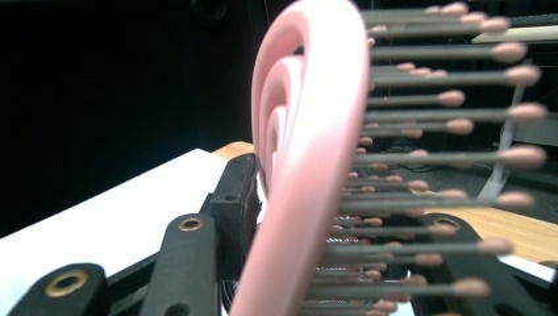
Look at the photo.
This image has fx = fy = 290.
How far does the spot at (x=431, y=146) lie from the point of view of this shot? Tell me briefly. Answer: Roughly 1600 mm.
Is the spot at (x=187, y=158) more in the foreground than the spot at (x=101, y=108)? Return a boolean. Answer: true
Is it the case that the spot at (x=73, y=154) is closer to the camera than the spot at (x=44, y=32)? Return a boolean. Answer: false
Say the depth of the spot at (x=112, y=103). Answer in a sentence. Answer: It's 1035 mm away.
